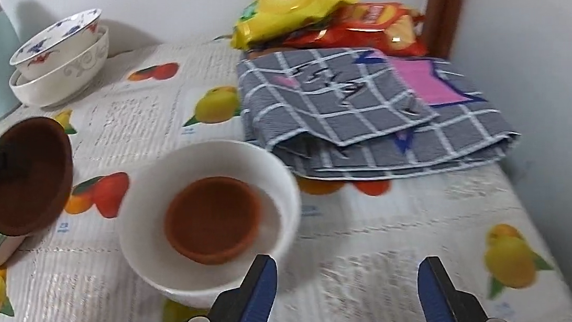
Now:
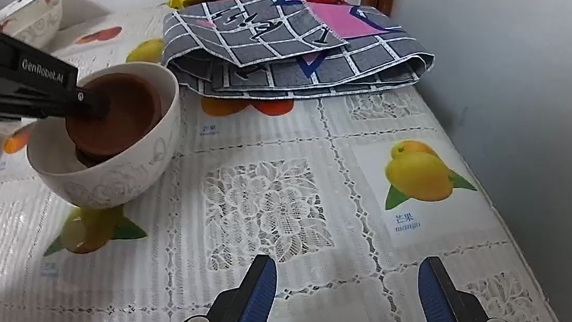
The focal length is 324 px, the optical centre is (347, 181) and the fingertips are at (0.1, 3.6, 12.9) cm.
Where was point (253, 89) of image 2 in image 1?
[354, 169]
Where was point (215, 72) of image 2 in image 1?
[311, 147]
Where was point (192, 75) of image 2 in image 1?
[288, 151]
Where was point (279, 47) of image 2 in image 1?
[372, 118]
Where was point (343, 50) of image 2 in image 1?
[433, 122]
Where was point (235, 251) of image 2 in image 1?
out of view
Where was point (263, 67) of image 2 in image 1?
[361, 144]
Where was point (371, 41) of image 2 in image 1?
[457, 112]
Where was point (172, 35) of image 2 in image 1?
[260, 102]
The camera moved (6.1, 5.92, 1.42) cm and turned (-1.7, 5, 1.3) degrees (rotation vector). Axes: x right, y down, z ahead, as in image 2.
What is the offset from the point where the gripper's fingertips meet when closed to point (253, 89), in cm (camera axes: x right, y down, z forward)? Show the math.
In image 1: (354, 169)
Lens distortion: too large to triangulate
Depth ≈ 25.6 cm
Right of the camera ≈ -7.9 cm
Down from the camera ≈ -7.7 cm
From the fingertips = (right, down, depth) - fingertips = (-7.9, -7.7, 25.6) - (0.1, 3.6, 12.9) = (-8.0, -11.3, 12.7) cm
Between the fingers? no
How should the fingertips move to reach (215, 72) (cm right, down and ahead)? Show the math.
In image 1: (311, 147)
Lens distortion: too large to triangulate
Depth ≈ 25.6 cm
Right of the camera ≈ -11.6 cm
Down from the camera ≈ -9.5 cm
From the fingertips = (right, down, depth) - fingertips = (-11.6, -9.5, 25.6) - (0.1, 3.6, 12.9) = (-11.7, -13.1, 12.7) cm
Between the fingers? no
